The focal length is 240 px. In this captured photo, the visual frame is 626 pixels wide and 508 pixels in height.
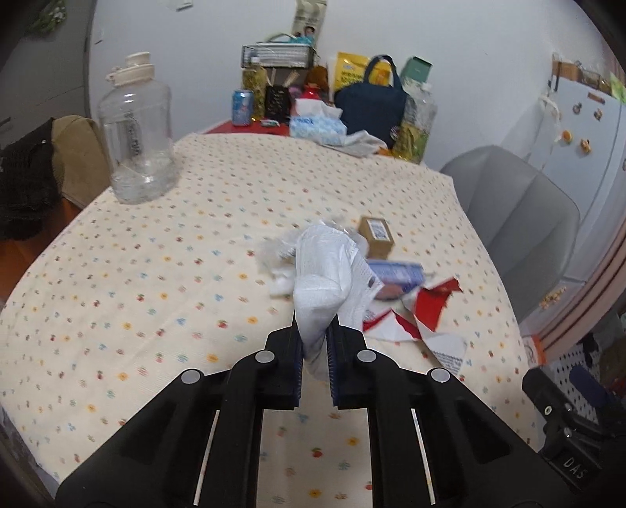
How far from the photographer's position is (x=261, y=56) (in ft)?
2.104

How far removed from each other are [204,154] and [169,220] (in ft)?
0.780

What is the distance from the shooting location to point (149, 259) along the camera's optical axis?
0.217 m

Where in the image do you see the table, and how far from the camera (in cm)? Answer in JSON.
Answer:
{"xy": [117, 274], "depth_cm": 19.3}

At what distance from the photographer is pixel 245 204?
314mm

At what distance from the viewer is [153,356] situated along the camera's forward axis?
145 millimetres

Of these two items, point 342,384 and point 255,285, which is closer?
point 342,384

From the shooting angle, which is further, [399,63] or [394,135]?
[399,63]

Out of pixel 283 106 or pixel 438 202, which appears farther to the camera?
pixel 283 106

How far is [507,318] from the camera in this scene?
0.728 ft

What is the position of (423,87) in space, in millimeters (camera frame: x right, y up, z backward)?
(283, 417, -463)

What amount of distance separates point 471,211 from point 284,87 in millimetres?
731

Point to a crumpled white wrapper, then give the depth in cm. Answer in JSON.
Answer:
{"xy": [329, 270], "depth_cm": 10.9}

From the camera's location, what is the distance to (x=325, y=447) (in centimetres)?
12.1

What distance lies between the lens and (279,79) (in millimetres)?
697

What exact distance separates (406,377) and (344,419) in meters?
0.107

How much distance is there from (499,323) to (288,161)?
443 millimetres

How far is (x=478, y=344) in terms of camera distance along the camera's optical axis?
193 millimetres

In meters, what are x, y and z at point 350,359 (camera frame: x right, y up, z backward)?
(0.013, -0.039, -0.078)
